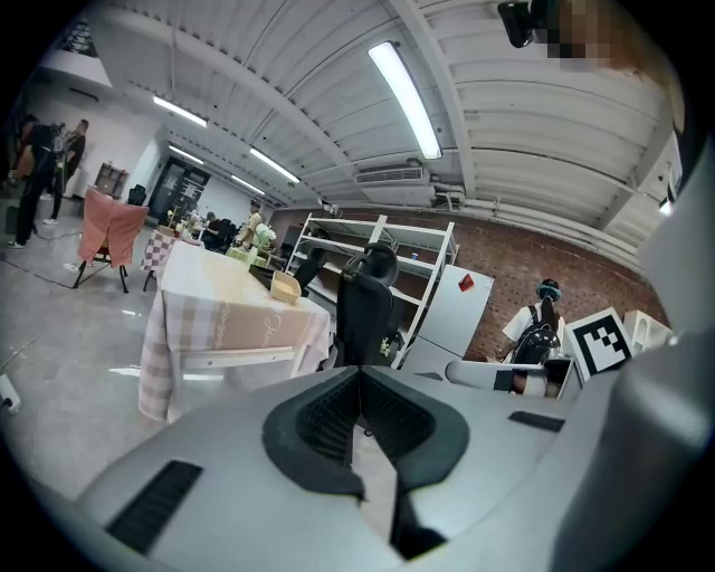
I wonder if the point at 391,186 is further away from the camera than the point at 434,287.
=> yep
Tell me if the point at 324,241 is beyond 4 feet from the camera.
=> yep
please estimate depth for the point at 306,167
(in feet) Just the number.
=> 10.5
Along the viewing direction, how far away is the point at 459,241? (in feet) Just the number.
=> 7.3
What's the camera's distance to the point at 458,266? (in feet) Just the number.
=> 7.1
